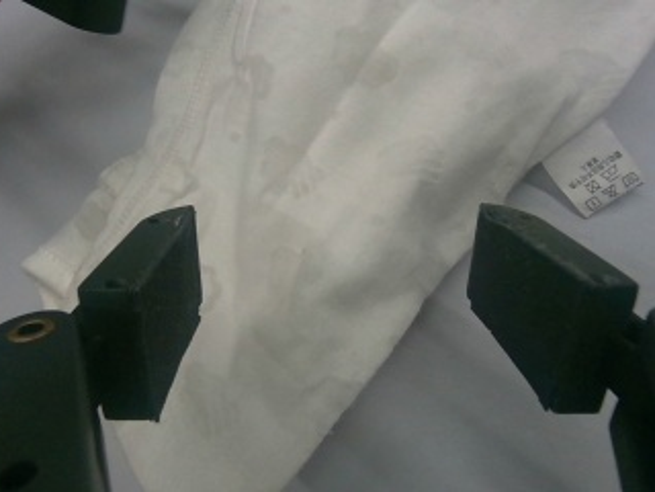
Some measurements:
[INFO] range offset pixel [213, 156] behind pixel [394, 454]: 24 millimetres.
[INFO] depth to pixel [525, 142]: 135 millimetres.
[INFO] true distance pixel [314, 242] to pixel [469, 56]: 70 millimetres.
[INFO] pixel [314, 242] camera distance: 128 millimetres.
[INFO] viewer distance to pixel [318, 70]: 132 millimetres.
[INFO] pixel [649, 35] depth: 147 millimetres.
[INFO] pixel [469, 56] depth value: 130 millimetres.
